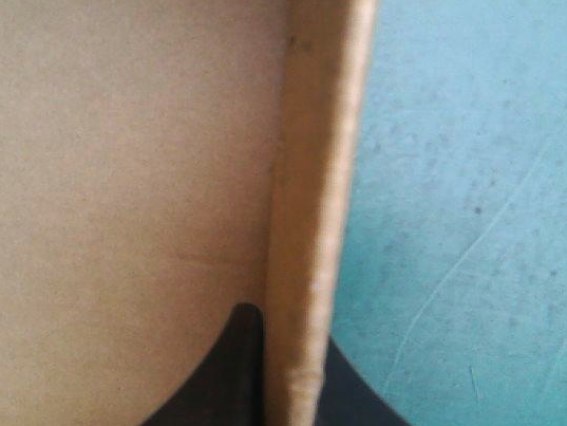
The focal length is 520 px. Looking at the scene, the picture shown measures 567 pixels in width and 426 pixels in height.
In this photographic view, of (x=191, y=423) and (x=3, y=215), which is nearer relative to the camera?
(x=191, y=423)

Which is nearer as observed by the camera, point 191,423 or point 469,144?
point 191,423

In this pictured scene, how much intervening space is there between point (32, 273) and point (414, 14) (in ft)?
0.45

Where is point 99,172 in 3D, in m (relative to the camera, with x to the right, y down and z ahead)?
(-0.055, -0.012, 0.155)

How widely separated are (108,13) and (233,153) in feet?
0.18

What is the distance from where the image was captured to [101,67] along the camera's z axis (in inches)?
5.93

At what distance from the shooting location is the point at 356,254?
16.2cm

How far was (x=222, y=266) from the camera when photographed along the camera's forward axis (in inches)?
6.25

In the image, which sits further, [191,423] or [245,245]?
[245,245]

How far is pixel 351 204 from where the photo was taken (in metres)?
0.16

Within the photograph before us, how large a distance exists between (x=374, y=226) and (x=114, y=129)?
8.3 centimetres

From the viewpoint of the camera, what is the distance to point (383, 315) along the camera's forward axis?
165 mm

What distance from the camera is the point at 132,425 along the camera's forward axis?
16.6cm

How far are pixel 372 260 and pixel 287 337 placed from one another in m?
0.07

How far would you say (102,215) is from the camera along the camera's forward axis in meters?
0.16

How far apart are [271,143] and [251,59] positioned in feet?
0.08

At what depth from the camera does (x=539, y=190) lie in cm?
15.9

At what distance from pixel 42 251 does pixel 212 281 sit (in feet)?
0.17

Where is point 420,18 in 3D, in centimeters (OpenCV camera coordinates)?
(4.0, -5.6, 15.2)

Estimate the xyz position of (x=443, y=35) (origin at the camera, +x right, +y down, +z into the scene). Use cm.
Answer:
(4.7, -5.2, 15.3)

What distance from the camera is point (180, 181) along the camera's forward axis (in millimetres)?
155
